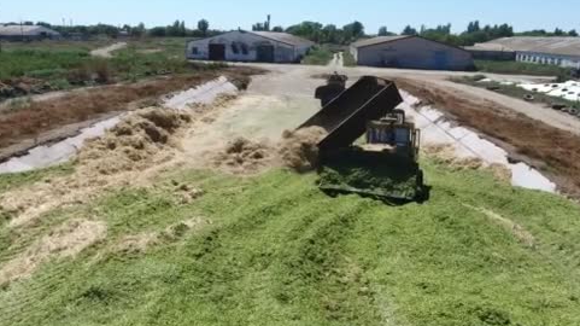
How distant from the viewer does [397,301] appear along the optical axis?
292 inches

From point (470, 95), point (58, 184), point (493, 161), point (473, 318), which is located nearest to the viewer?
point (473, 318)

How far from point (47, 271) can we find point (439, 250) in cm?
658

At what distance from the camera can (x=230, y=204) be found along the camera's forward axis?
38.2 feet

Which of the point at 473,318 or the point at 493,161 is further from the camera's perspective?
the point at 493,161

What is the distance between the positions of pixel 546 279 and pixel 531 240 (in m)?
1.80

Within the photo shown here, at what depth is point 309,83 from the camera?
39138 millimetres

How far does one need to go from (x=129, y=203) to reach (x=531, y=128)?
16977 millimetres

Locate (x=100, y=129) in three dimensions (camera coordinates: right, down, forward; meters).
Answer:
(-6.47, -1.14, 17.85)

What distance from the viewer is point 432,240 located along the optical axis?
9278 mm

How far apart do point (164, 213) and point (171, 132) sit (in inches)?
337

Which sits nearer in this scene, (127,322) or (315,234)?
(127,322)

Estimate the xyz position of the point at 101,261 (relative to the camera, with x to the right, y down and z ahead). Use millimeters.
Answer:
(-3092, 1616, 8587)

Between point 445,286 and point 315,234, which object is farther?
point 315,234

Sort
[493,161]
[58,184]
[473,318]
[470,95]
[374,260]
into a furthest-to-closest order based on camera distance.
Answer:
[470,95]
[493,161]
[58,184]
[374,260]
[473,318]

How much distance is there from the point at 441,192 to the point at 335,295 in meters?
5.42

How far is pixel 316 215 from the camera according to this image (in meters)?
10.6

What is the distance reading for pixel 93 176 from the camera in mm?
13394

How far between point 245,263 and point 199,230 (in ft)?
5.72

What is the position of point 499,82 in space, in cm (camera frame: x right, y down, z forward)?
(1700, -650, 4158)

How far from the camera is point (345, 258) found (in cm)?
903

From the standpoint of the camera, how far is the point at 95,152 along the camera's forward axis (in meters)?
15.3

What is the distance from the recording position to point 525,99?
32.2 m
